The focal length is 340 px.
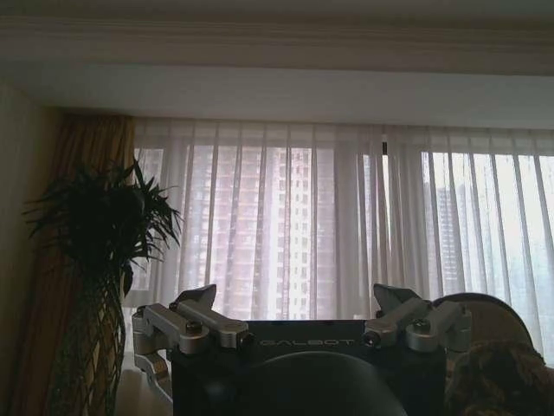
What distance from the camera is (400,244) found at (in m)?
2.47

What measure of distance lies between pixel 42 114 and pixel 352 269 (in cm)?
236.5

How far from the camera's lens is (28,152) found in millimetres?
2166

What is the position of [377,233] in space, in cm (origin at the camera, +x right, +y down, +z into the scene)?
(71.9, 16.3, 248.2)

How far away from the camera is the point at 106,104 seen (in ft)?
7.45

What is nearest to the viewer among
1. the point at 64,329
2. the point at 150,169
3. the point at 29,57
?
the point at 29,57

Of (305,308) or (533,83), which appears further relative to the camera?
(305,308)

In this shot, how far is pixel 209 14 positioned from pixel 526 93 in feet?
6.04

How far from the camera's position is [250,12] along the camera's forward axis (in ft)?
5.70

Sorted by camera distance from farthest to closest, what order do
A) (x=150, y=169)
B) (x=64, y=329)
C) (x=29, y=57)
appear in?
(x=150, y=169) > (x=64, y=329) > (x=29, y=57)

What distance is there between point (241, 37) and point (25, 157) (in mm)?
1558

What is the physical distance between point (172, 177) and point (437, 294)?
2.08 metres

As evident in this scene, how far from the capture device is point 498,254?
97.02 inches

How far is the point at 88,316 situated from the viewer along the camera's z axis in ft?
5.53

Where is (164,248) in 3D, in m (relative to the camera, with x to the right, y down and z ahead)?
(-0.820, 0.267, 2.447)

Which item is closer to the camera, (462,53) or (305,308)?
(462,53)

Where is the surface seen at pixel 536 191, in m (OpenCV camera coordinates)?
(1.945, -0.150, 2.561)

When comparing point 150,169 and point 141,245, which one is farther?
point 150,169

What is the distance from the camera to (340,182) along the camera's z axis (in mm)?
2553

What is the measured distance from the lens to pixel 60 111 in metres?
2.43

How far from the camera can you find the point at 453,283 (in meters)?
2.42

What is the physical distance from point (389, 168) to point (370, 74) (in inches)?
37.45

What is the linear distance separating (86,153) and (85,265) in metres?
1.06
